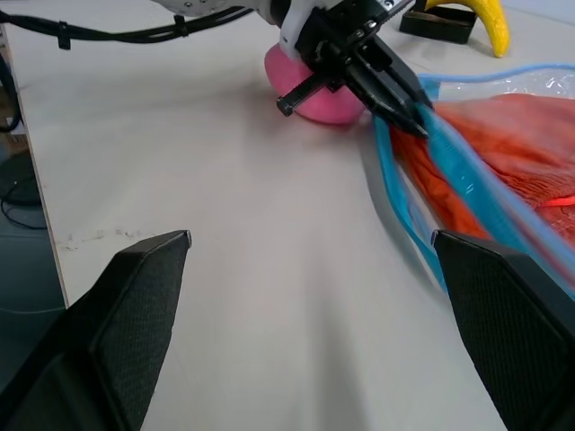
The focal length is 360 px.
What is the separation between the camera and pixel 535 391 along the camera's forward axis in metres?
0.06

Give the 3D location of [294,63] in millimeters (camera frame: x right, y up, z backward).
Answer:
(8, 107, -249)

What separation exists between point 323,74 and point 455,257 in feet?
0.59

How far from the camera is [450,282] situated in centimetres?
9.1

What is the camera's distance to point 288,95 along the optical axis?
23.4 centimetres

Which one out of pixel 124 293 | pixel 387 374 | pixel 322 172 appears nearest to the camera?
pixel 124 293

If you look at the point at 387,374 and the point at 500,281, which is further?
the point at 387,374

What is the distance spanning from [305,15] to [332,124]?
9.0 centimetres

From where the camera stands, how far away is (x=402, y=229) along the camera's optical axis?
8.42 inches

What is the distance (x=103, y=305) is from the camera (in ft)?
0.20

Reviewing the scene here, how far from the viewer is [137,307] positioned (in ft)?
0.22

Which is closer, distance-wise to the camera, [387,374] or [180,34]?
[387,374]

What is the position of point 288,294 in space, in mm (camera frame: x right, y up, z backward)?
(3, -41, -181)

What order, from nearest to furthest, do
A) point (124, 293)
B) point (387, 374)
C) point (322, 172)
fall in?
point (124, 293) → point (387, 374) → point (322, 172)

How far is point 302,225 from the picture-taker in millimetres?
213

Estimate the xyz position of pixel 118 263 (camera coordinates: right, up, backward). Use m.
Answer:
(-0.034, -0.010, -0.072)

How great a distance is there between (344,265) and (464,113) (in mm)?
148

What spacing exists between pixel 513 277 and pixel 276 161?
0.652 ft

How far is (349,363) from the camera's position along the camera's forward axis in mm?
157

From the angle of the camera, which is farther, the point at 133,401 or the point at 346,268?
the point at 346,268

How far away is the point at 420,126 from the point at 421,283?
0.329 feet

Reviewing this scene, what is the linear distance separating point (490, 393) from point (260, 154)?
210 mm

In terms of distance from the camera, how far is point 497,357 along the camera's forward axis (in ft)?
0.23
